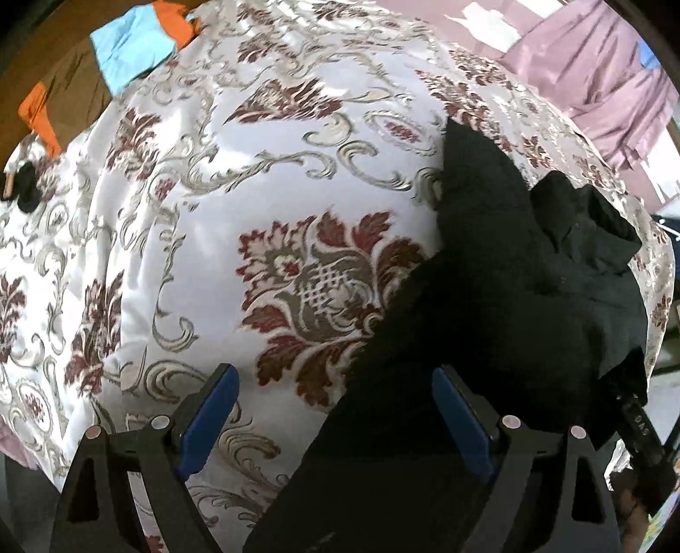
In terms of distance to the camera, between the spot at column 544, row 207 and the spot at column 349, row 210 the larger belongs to the spot at column 544, row 207.
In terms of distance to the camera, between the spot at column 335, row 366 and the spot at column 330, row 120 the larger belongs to the spot at column 330, row 120.
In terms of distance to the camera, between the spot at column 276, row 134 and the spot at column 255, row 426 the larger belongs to the spot at column 276, row 134.
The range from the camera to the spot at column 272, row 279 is 17.5 centimeters.
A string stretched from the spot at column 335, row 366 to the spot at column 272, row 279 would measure 7.1 centimeters.
